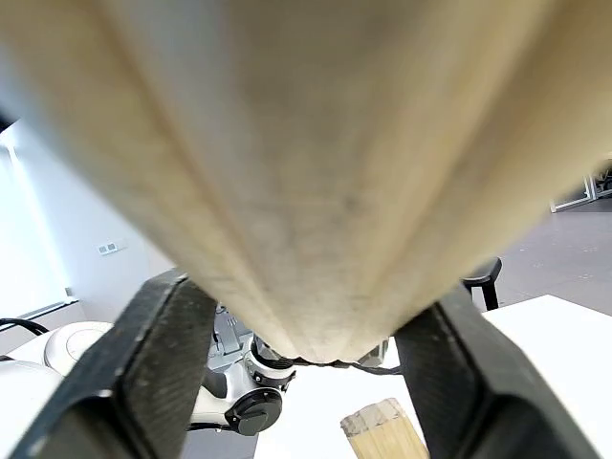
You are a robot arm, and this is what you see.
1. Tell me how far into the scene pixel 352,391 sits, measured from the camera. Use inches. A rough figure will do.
Approximately 22 inches.
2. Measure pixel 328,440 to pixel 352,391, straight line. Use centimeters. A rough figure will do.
~12 centimeters
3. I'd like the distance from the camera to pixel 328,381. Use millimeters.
The depth is 619 millimeters.
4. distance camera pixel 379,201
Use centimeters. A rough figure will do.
The depth is 4 centimeters.
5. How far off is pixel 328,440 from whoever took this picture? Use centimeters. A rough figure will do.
Depth: 46 centimeters.
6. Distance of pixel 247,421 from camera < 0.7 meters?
yes
